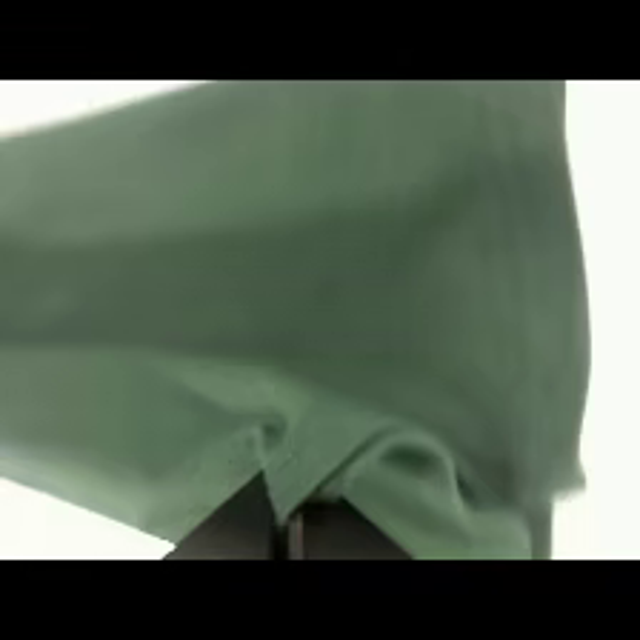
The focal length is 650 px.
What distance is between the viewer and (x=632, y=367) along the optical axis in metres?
0.192

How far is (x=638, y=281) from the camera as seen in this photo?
184mm
